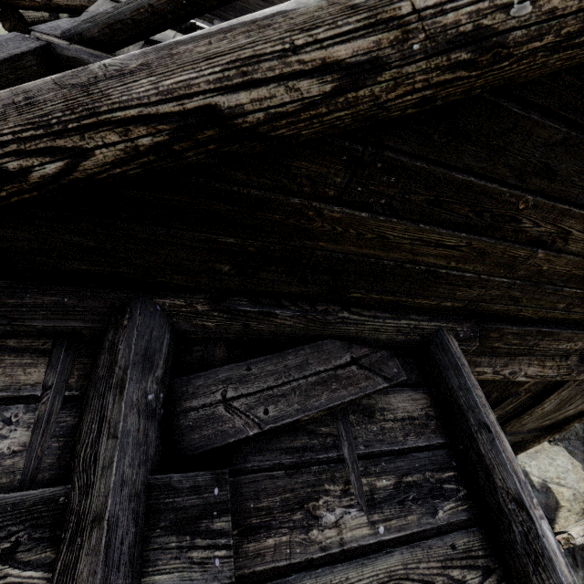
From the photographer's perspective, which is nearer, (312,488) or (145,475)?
(145,475)

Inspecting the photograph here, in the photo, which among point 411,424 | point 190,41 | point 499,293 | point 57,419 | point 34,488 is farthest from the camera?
point 499,293

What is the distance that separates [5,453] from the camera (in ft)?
4.25

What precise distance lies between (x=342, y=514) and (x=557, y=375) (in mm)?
3272

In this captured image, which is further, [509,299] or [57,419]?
[509,299]

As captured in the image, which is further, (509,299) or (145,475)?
(509,299)

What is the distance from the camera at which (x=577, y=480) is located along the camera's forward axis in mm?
8695

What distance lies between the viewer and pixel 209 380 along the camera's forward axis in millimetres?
1663

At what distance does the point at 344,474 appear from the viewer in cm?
171

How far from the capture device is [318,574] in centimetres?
141

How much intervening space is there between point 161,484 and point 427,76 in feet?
6.06

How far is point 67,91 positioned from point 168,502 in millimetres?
1586

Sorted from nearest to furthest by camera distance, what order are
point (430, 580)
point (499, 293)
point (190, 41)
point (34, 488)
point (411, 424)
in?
1. point (190, 41)
2. point (34, 488)
3. point (430, 580)
4. point (411, 424)
5. point (499, 293)

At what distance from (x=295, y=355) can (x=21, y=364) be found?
57.0 inches

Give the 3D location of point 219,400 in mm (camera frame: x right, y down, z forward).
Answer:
(-402, 600, 1619)

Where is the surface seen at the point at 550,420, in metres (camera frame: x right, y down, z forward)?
(4.62, 2.29, 5.21)

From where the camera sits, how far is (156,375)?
5.02 ft

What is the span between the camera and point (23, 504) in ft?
3.78

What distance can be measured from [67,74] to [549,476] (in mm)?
12818

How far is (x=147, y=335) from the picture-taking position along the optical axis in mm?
1582

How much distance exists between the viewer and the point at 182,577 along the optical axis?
3.81 ft

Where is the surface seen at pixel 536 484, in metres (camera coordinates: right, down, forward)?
(6.88, 5.41, 8.23)

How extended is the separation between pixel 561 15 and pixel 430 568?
93.7 inches
